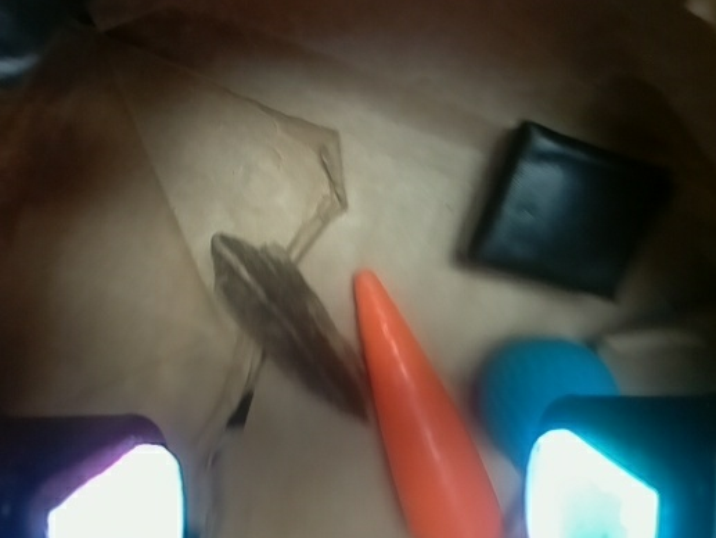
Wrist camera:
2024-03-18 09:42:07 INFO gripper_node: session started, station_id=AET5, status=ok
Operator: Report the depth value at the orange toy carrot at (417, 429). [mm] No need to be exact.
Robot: 141
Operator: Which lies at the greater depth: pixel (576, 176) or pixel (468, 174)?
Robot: pixel (468, 174)
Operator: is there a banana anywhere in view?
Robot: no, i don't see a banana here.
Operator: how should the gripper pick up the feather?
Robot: pinch it gently so the delicate vanes don't get bent or crushed.
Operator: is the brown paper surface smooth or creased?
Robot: it's creased, with visible fold lines and wrinkles.
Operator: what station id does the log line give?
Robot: the station id is AET5.
